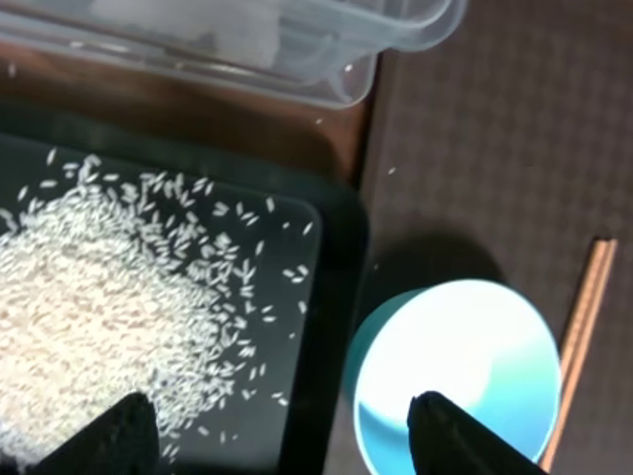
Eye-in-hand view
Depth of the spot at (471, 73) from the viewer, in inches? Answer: 11.7
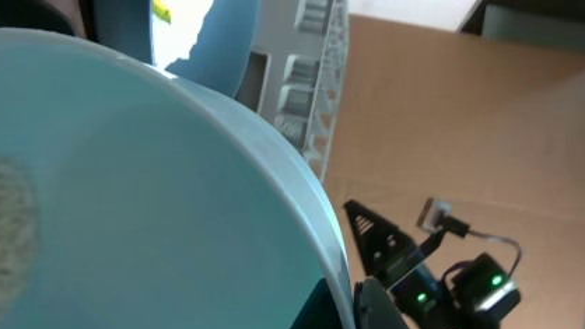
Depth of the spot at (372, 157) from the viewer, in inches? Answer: 43.5
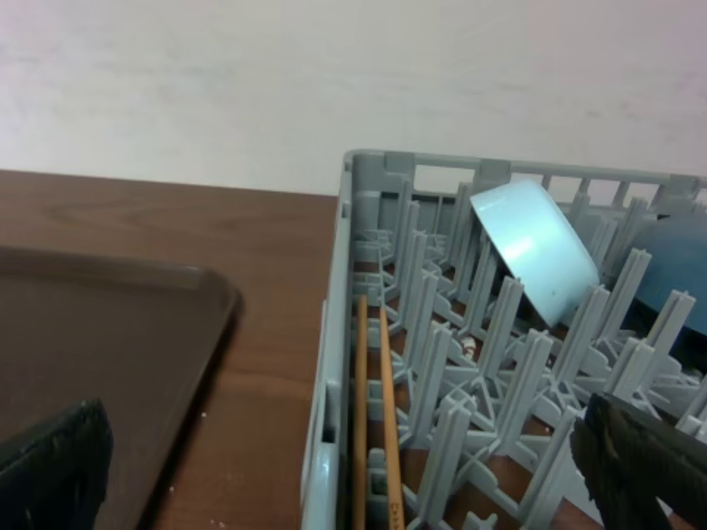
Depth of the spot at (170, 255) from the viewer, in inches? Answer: 18.2
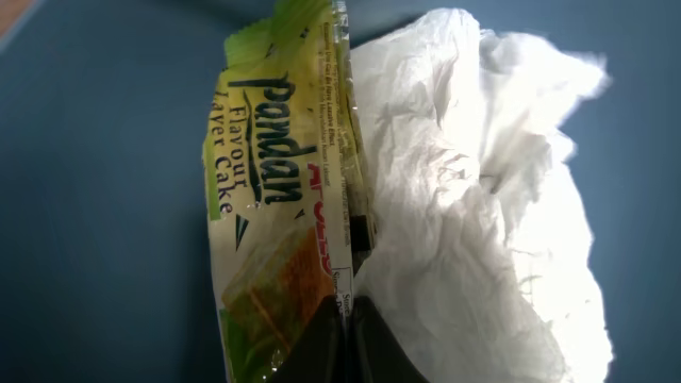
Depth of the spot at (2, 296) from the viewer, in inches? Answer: 4.5
